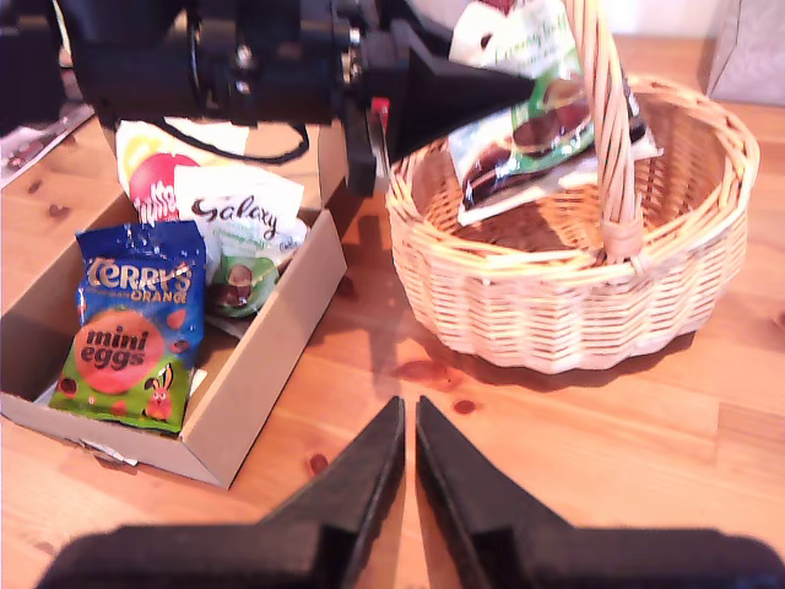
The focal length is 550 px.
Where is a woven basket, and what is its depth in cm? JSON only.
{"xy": [586, 276], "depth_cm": 27.4}
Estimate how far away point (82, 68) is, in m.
0.221
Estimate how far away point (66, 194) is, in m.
0.617
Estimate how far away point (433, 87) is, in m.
0.252
